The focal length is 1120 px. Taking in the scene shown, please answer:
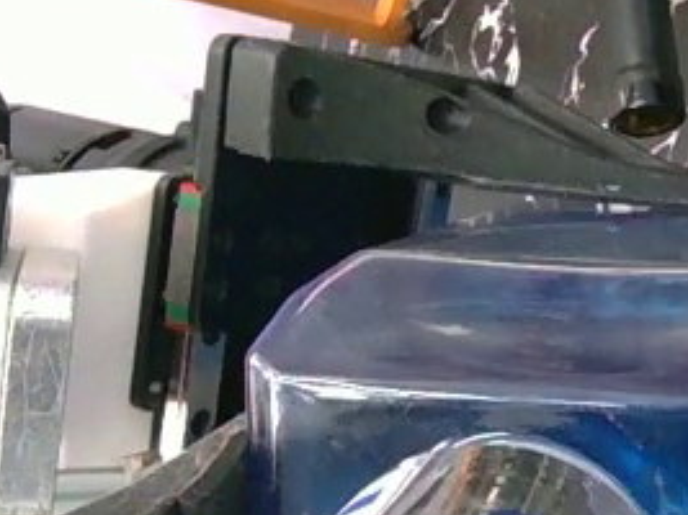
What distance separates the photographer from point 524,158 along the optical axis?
0.710ft

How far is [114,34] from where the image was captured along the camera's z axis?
83.8 cm

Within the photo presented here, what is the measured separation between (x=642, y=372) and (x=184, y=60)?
0.77m

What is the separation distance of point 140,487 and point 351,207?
0.405ft

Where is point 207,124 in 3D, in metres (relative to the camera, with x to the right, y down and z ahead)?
(-0.025, -0.026, 0.232)

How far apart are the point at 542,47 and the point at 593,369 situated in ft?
1.46

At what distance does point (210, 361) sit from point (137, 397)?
1.5cm

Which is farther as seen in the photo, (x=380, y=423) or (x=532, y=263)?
(x=532, y=263)

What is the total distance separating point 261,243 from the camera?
0.760 ft

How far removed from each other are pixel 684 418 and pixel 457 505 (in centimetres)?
3.2

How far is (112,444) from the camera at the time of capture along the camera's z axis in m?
0.22

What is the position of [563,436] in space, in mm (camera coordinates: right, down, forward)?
(24, 20, 121)

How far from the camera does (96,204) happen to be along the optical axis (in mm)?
227

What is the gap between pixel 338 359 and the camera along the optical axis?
13.5cm

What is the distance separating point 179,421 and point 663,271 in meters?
0.11

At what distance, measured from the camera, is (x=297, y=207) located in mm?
232

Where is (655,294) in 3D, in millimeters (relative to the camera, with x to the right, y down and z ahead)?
(41, 5, 144)

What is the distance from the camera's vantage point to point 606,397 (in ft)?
0.40

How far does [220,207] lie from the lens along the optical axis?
0.23 metres
